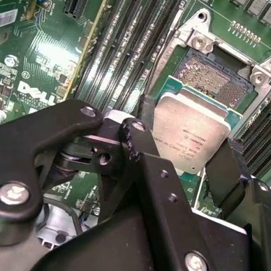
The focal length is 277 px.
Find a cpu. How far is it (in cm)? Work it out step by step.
Pixel: (192, 129)
Edges: (154, 111), (219, 146)
Size in the image = √((219 - 154)² + (146 - 111)²) = 74 px
Real size ≈ 4.1 cm
Distance from the camera = focal length · real size / size in the image = 277 · 4.1 / 74 = 15.3 cm
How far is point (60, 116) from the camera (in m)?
0.094
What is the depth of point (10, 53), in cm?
17.5
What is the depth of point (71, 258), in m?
0.057
